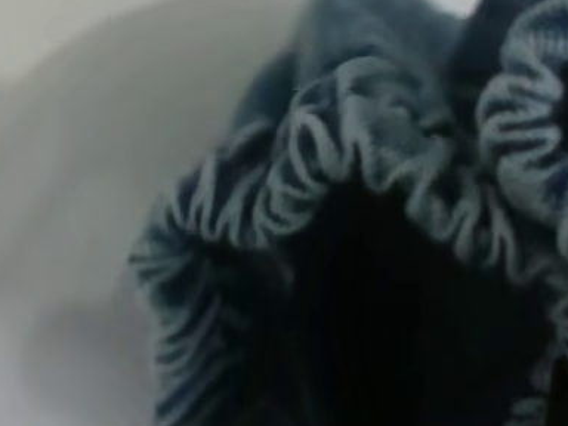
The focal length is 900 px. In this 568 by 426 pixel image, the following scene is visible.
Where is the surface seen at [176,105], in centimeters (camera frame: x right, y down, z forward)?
(-3.2, -3.2, 26.9)

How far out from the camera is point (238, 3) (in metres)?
0.290

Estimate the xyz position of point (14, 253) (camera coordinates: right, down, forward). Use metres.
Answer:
(-0.068, 0.010, 0.230)

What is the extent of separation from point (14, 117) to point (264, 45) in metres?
0.092

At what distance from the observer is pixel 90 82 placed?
0.821 ft

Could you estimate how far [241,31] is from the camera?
290mm

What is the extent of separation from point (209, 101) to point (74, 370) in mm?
91

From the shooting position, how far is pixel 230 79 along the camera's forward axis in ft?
0.933

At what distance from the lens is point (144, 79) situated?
262 mm

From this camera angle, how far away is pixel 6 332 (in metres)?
0.227

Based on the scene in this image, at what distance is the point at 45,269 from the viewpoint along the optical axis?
23.6 centimetres

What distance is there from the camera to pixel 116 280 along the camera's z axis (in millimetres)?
249

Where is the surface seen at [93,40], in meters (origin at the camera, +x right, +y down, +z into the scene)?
(-0.052, -0.047, 0.252)

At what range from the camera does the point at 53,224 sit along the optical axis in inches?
9.39
